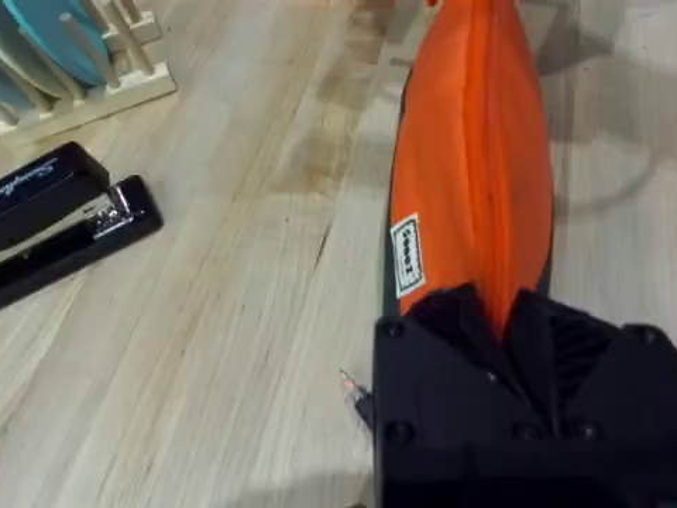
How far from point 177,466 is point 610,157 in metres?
0.30

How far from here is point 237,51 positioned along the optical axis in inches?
15.74

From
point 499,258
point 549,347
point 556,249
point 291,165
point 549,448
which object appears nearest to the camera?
point 549,448

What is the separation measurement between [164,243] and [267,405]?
125 millimetres

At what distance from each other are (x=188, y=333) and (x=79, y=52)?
0.672ft

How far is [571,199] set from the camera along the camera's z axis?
293mm

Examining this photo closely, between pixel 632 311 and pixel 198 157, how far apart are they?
280 mm

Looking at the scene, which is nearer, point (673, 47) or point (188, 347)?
point (188, 347)

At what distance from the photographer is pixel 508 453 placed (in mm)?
103

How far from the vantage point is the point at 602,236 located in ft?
0.91

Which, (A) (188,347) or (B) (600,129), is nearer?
(A) (188,347)

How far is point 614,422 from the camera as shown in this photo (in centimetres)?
11.5

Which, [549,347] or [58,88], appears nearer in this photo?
[549,347]

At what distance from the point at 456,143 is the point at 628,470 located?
0.14 m

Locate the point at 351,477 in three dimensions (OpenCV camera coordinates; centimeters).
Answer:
(0.6, 10.5, 23.9)

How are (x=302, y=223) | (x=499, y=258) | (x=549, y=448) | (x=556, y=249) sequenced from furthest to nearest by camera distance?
(x=302, y=223) > (x=556, y=249) > (x=499, y=258) > (x=549, y=448)

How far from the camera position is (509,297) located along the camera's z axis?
181 mm

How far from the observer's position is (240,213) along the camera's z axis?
324 millimetres

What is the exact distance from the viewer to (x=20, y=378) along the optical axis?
29.1cm

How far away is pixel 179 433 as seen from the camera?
0.26m

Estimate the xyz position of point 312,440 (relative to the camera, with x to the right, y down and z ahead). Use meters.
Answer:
(-0.013, 0.091, 0.250)

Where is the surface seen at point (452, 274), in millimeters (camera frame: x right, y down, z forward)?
(44, 8, 194)

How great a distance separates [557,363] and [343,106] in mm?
260
